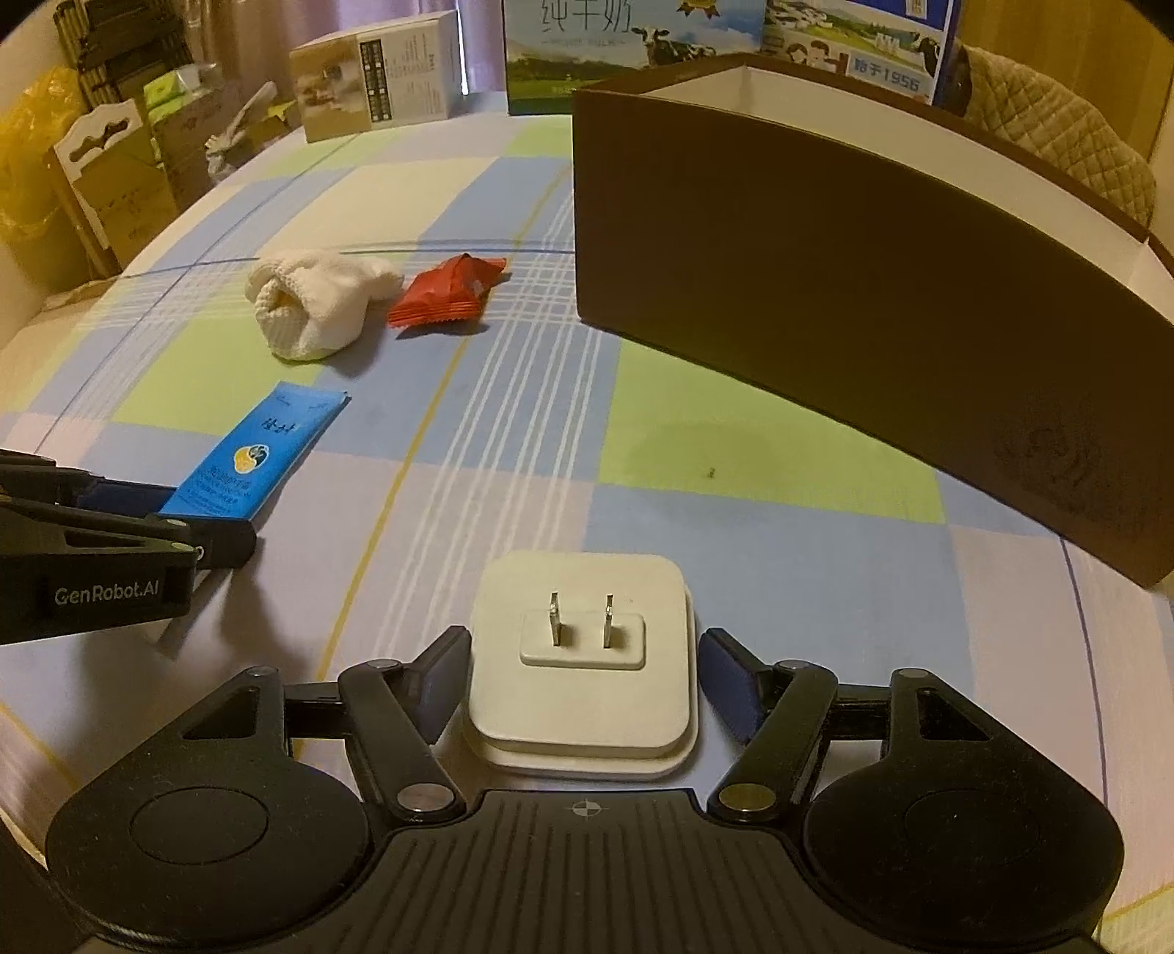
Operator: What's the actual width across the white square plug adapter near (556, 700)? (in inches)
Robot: 2.0
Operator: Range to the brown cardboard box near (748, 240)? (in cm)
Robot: 18.3
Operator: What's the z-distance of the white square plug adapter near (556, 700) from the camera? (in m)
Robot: 0.115
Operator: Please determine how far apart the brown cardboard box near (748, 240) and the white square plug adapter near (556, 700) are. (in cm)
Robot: 17.2
